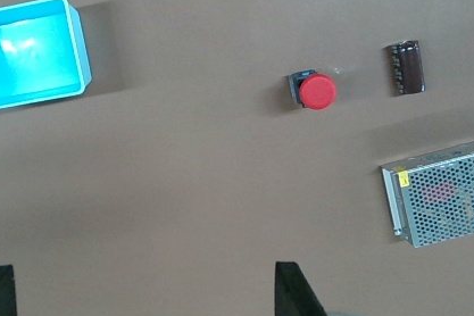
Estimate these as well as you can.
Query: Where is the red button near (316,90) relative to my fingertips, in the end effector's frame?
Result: Right by 0.162 meters, up by 0.053 meters, forward by 0.315 meters
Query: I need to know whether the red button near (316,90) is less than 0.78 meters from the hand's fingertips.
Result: Yes
